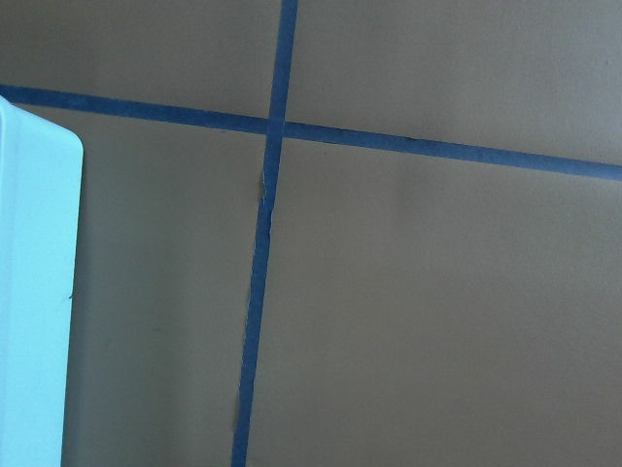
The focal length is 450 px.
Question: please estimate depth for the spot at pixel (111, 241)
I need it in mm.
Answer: about 285 mm

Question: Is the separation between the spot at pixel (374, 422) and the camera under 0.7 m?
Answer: yes

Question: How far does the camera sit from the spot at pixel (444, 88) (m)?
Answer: about 0.294 m

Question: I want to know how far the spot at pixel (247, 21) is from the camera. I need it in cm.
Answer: about 27.8 cm

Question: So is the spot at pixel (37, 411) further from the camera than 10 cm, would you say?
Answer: yes

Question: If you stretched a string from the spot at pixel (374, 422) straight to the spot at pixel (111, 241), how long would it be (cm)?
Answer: about 21.6 cm

